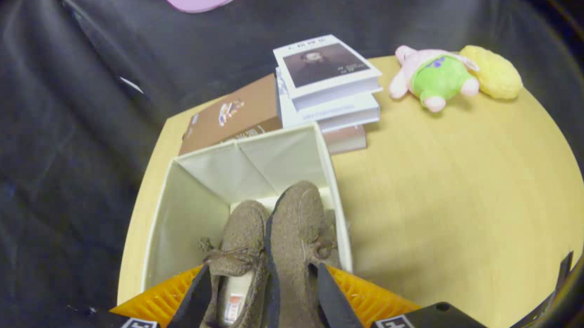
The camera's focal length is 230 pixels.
| the point at [300, 151] depth estimate | 0.272 metres |
| depth difference (the point at [189, 104] farther than the point at [424, 74]) | 0.535 metres |
| the point at [335, 191] distance to camera | 0.181 metres |
| the point at [452, 187] z distance from camera | 0.312 metres |
| d(the point at [189, 104], the point at [300, 151]) | 0.834 metres |
